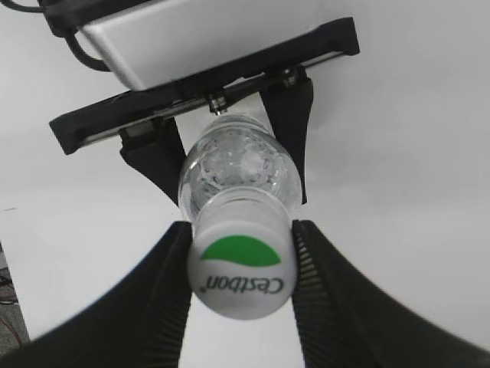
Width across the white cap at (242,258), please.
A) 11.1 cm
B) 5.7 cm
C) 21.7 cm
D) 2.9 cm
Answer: D) 2.9 cm
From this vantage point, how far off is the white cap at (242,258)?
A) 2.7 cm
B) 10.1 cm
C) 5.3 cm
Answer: B) 10.1 cm
